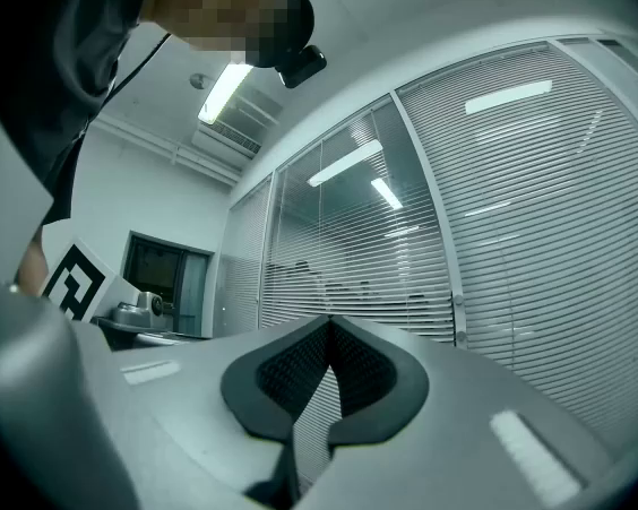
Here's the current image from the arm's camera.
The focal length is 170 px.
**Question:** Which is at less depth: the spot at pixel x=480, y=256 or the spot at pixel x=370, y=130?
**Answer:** the spot at pixel x=480, y=256

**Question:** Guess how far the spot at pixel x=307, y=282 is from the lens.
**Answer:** 91.8 cm

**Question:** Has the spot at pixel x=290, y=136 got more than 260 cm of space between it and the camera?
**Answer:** no

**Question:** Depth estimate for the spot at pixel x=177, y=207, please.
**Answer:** 202.3 cm

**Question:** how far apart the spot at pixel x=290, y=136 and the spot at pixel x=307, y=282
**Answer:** 145.8 cm

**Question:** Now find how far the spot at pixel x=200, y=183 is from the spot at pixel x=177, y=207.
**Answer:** 54.0 cm

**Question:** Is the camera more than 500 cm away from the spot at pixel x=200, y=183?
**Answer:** no

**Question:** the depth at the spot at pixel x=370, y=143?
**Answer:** 78.6 cm

